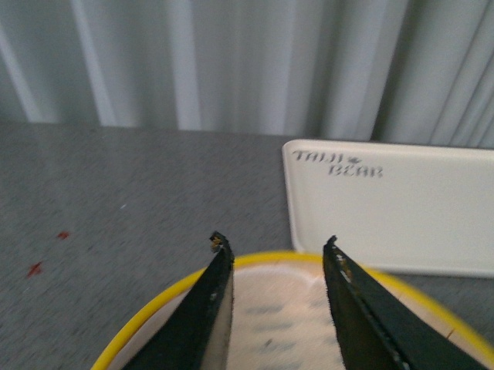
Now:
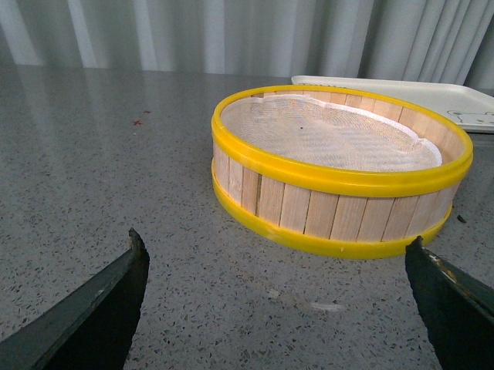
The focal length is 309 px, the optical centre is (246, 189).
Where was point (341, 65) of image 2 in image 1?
[350, 122]
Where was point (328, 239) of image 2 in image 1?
out of view
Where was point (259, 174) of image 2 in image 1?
out of view
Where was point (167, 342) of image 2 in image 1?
out of view
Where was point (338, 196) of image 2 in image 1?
out of view
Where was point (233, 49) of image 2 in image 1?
[209, 103]
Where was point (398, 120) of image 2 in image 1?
hidden
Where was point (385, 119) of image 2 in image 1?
hidden
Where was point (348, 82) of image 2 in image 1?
[359, 148]
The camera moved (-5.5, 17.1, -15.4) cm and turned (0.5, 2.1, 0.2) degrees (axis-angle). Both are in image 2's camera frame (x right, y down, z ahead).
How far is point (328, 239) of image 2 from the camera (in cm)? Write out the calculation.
Same point in image 1: out of view, so can't triangulate
Depth ~ 20.3 cm
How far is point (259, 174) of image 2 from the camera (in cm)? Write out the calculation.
Same point in image 1: out of view, so can't triangulate
Depth ~ 20.2 cm
